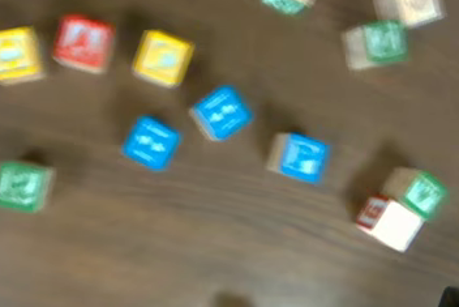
the red-edged cube seen at (85, 35) breadth:
3.6 cm.
sensor-to-red-edged cube seen at (85, 35) distance:
28.9 cm.
